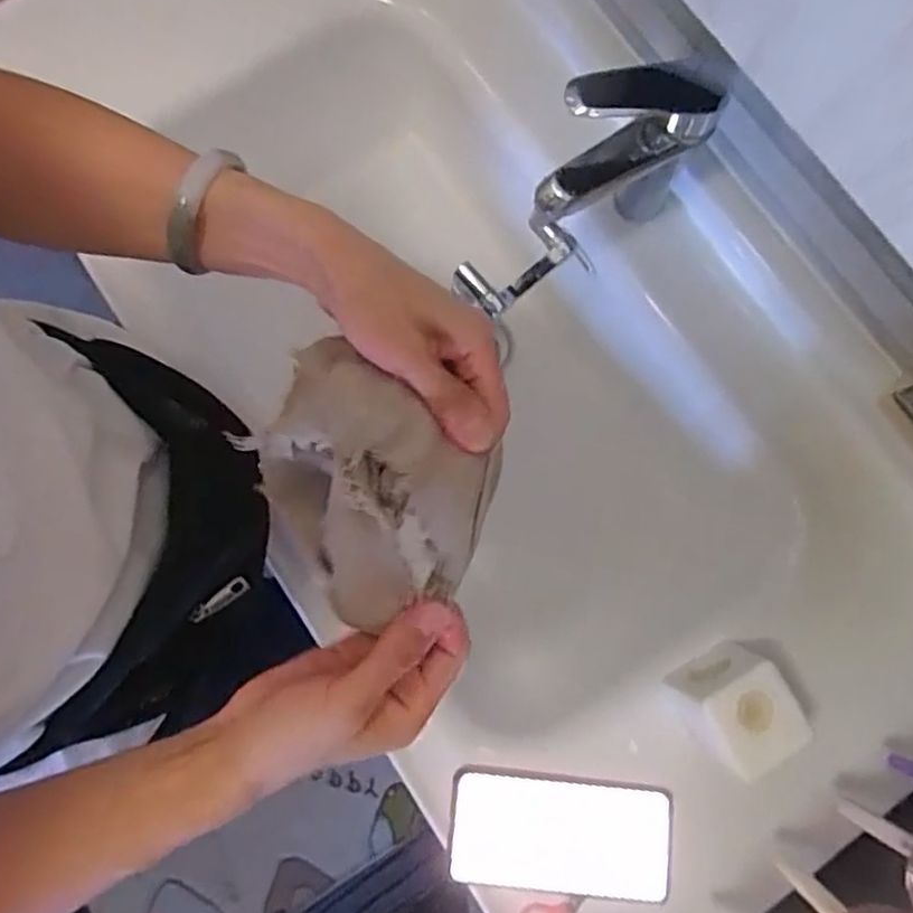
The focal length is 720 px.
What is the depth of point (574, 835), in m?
0.531
